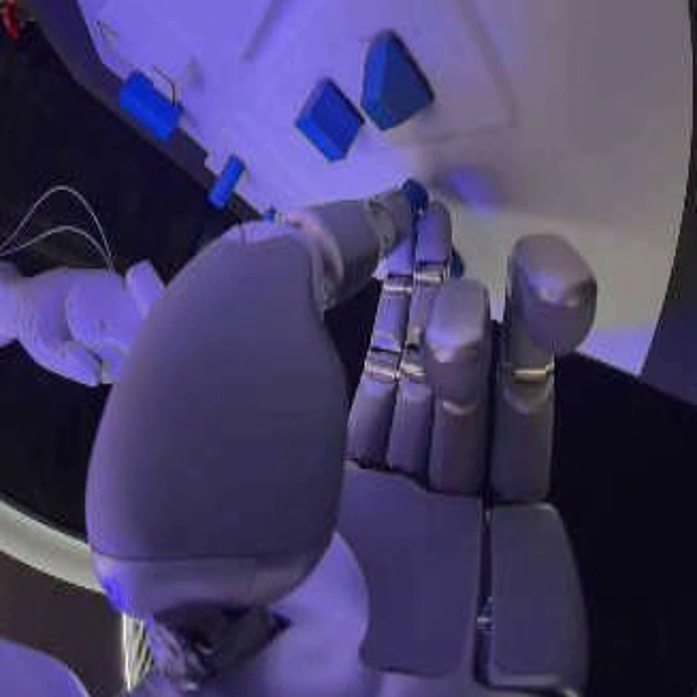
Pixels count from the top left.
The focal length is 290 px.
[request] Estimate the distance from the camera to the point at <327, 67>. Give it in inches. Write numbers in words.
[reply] three inches
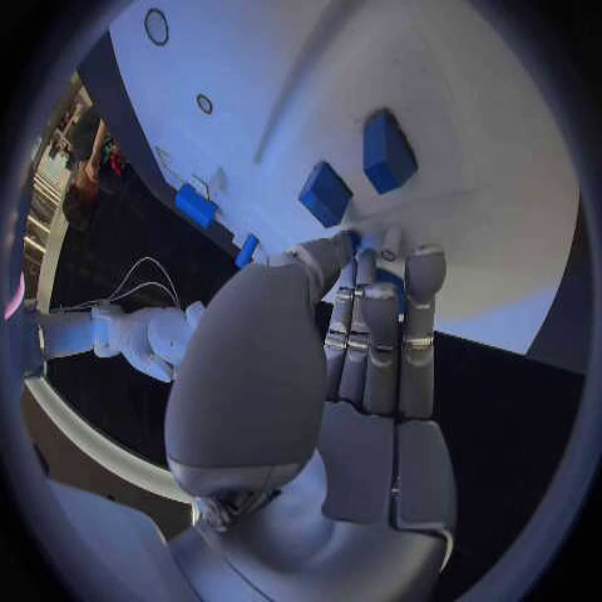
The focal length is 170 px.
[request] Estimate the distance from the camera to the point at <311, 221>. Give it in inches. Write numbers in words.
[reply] five inches
